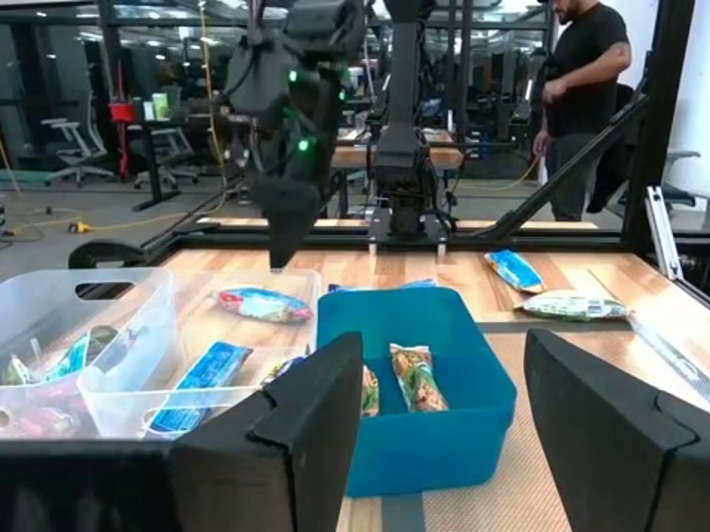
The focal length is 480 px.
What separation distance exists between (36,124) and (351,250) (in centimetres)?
419.9

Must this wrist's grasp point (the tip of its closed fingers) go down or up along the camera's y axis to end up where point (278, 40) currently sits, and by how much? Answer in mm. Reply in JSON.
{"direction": "up", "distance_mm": 213}

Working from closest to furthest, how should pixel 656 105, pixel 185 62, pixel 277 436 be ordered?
pixel 277 436 → pixel 656 105 → pixel 185 62

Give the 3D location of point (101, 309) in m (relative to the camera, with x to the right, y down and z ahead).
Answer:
(-0.235, 0.041, 0.471)

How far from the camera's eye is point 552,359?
87mm

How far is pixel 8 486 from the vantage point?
38 mm

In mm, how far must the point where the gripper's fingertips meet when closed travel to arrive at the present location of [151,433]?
292

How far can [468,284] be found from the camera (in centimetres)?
62.9

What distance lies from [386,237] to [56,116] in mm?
4132

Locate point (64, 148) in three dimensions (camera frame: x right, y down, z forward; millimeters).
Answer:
(-2294, -935, 4051)

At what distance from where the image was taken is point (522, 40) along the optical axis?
347.7cm

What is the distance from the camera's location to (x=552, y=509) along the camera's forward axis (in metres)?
0.29

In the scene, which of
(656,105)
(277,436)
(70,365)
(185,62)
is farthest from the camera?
(185,62)

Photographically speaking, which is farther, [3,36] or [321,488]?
[3,36]

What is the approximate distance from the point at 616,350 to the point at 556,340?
0.43 meters

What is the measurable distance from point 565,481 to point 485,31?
154.72 inches

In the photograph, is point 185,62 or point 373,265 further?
point 185,62

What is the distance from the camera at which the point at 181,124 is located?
3.58m

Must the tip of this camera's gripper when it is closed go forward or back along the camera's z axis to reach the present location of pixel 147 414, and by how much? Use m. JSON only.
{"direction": "forward", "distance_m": 0.223}

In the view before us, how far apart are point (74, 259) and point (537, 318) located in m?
0.59

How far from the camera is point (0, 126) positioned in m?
3.99

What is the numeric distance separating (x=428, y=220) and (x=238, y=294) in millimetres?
358

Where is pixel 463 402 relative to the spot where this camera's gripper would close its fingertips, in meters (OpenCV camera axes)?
(0.069, 0.093, 0.279)

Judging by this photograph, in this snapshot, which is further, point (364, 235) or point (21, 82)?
point (21, 82)

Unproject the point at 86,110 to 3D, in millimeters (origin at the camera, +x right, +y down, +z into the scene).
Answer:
(-2068, -1212, 3940)

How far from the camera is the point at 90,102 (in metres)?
3.87

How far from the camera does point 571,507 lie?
81 millimetres
